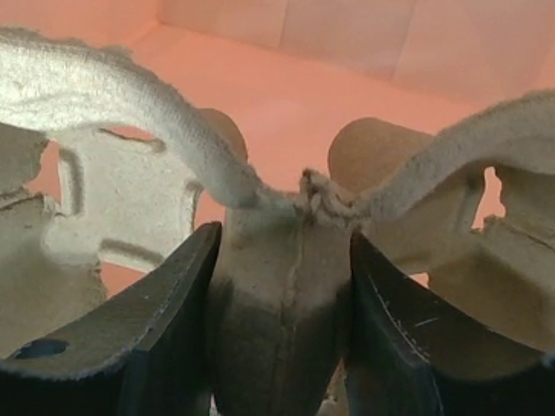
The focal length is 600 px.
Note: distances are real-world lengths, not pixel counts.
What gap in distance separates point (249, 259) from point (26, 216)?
78 mm

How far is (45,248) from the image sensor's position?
16.4cm

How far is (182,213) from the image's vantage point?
151mm

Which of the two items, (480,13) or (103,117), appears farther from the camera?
(480,13)

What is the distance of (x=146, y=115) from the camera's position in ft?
0.323

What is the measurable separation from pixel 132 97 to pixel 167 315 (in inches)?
1.42

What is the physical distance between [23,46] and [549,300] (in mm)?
133

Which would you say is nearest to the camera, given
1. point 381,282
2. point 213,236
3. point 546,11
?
point 381,282

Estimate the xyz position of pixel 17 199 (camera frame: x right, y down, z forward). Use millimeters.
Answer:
(-68, -2, 156)

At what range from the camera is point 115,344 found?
7.6cm

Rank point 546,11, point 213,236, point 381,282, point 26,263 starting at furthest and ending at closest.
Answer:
point 546,11 > point 26,263 > point 213,236 > point 381,282

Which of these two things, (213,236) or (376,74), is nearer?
(213,236)

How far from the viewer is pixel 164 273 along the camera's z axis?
0.350 feet

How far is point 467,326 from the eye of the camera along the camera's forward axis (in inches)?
3.25

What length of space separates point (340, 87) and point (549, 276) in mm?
190

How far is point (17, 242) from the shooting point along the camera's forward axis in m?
0.158

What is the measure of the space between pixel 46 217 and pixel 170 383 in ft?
0.320

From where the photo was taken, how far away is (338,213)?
11.2cm

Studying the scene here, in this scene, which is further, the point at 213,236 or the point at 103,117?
the point at 213,236

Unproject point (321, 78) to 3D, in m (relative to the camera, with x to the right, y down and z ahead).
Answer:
(0.024, -0.070, 0.321)

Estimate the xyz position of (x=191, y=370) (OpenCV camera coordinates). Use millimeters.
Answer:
(-13, 25, 96)

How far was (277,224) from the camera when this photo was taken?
11.0cm

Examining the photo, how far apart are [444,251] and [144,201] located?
0.252 ft
